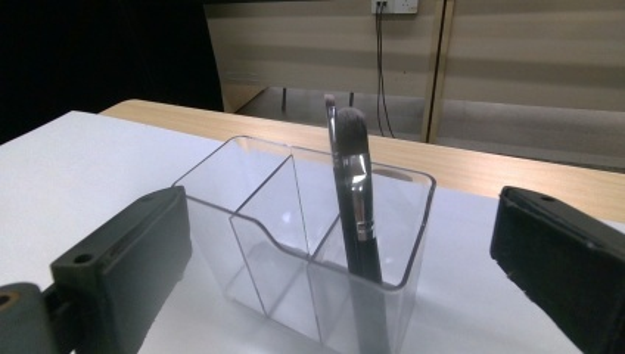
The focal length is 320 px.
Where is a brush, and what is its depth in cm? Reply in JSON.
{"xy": [355, 202], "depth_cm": 16.7}
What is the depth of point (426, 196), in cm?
15.4
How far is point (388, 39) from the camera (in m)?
1.265
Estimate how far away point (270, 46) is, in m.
1.478
